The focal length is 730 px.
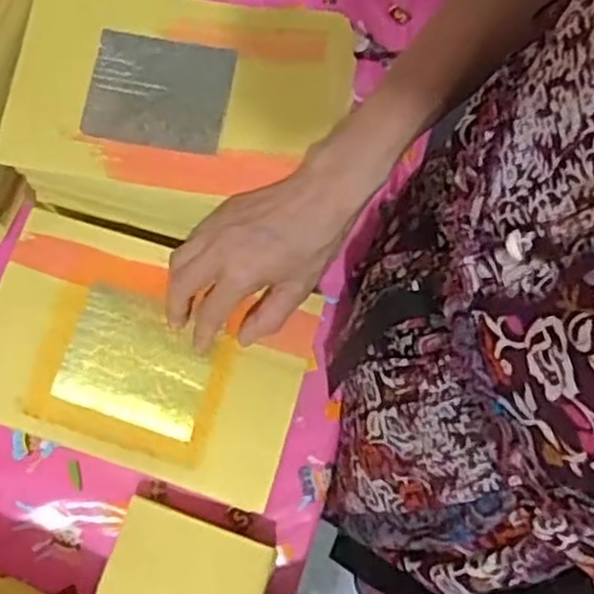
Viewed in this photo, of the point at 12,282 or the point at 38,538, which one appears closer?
the point at 12,282

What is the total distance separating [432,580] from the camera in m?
0.489

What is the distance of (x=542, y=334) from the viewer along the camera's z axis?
0.293m

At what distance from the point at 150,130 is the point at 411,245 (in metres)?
0.209

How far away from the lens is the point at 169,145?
529 millimetres

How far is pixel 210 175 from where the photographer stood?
52.1cm

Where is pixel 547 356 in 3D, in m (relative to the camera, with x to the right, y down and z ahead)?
(0.091, 0.022, 0.290)

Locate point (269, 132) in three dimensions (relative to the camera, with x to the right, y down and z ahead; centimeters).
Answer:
(-2.4, -12.1, 53.2)

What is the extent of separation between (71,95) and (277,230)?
210 mm

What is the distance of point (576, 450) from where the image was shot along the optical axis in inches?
11.55

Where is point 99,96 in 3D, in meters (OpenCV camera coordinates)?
(-0.151, -0.151, 0.529)

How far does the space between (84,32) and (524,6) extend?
1.023 feet

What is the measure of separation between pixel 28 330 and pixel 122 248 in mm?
93

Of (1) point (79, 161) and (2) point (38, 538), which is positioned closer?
(1) point (79, 161)

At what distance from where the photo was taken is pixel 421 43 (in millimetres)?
450

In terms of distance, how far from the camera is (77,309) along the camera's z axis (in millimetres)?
526

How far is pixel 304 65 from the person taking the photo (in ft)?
1.818

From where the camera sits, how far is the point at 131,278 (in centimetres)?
53.0

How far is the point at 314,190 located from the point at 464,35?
12.3cm

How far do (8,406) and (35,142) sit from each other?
0.637 ft
